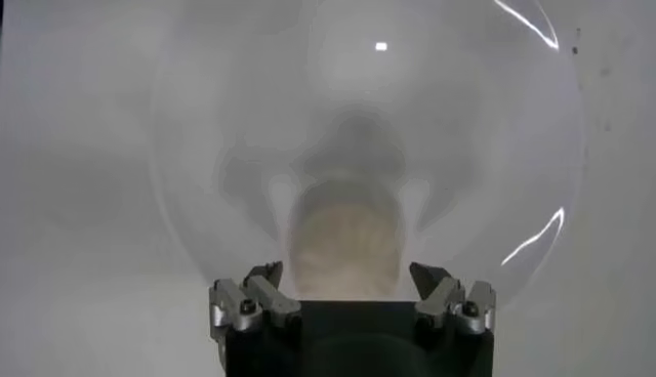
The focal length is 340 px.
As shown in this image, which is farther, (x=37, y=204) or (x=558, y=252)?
(x=558, y=252)

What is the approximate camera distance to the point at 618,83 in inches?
11.13

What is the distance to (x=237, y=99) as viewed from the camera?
0.819ft

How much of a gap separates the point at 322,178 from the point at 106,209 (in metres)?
0.161

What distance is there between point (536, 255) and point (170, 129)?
0.297 m

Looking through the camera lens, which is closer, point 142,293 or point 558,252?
point 142,293

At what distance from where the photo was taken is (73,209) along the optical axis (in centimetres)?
24.6

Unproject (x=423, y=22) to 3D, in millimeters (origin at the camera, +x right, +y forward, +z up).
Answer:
(71, 261, 132)

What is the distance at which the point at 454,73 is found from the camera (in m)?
0.265

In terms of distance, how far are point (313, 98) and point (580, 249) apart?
0.250 meters

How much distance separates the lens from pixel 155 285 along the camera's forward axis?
0.821 ft

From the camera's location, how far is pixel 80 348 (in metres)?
0.246

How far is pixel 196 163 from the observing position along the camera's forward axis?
247 mm

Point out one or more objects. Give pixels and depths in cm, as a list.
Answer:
- baozi (345, 241): 25.7 cm

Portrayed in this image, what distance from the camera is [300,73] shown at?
0.255 m

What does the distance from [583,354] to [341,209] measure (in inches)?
9.25

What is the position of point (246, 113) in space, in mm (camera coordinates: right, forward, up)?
(-63, 251, 59)
